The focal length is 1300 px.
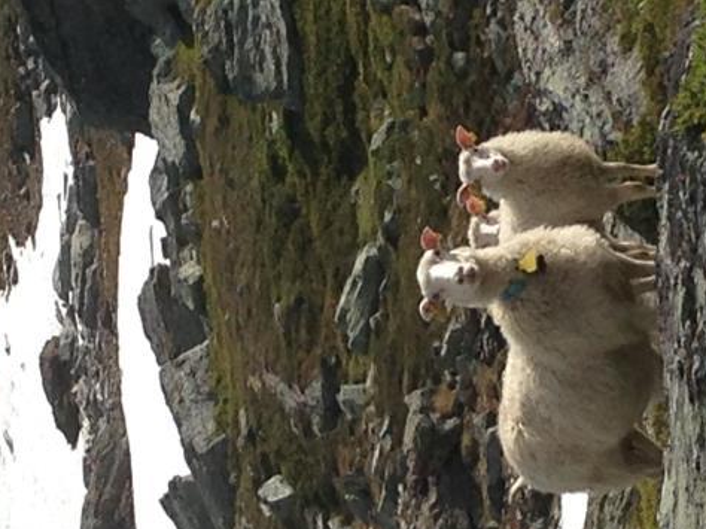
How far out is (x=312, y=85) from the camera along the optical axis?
3066 centimetres

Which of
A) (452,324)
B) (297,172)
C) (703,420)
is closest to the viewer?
(703,420)

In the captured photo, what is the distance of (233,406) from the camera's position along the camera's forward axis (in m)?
34.6

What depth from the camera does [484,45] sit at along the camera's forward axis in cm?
2478

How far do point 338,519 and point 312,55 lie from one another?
11.1 meters

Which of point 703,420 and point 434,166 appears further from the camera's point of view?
point 434,166

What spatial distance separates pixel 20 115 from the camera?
46831 millimetres

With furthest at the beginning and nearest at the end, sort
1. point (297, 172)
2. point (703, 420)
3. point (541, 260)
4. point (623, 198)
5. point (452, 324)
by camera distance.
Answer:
point (297, 172) > point (452, 324) > point (623, 198) > point (541, 260) > point (703, 420)

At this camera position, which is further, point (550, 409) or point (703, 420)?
point (550, 409)

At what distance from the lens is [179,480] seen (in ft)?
119

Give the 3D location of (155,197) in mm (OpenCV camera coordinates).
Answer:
(-5588, -1897, 37136)

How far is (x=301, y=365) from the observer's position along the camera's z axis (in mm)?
32333

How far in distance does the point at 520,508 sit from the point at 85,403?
21740 millimetres

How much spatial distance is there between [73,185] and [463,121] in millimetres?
21099

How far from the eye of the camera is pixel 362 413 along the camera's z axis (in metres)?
30.3

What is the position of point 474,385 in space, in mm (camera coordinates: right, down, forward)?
(2482, 2467, 26524)

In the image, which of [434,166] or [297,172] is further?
[297,172]

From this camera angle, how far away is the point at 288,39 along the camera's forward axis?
101ft

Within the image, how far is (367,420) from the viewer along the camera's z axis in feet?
99.0

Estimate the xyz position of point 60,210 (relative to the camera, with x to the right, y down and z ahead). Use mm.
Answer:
(-10030, -1835, 45030)

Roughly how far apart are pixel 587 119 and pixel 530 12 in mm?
2920

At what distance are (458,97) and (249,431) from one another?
39.7ft

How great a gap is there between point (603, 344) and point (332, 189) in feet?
59.7
